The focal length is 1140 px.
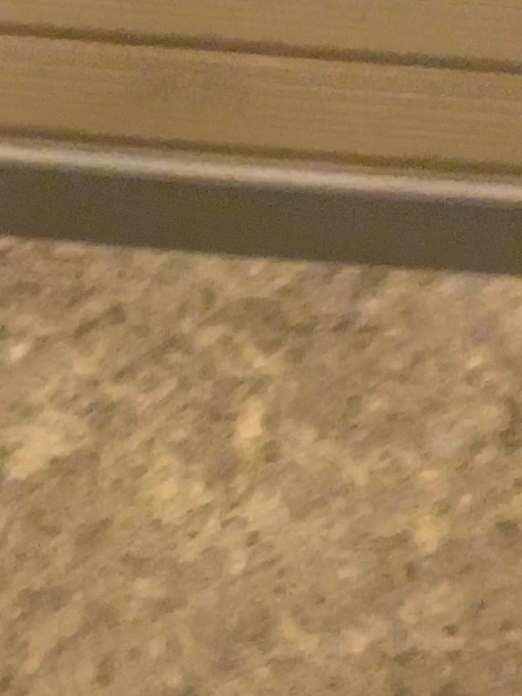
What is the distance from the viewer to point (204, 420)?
304cm

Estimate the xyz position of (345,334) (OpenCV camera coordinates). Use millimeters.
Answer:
(251, -39, 3476)

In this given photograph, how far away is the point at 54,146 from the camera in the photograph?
3.55m

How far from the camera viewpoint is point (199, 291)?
141 inches

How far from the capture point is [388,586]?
8.42 ft

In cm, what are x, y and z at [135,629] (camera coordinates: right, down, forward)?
(-27, 60, 237)

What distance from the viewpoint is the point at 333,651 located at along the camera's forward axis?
2.38 meters

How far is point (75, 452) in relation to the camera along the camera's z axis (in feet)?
9.40

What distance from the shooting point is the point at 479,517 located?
281cm

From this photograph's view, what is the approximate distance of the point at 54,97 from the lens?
348 cm

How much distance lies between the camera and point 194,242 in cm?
372

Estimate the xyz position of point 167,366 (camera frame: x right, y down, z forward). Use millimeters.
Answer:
(-264, 53, 3230)
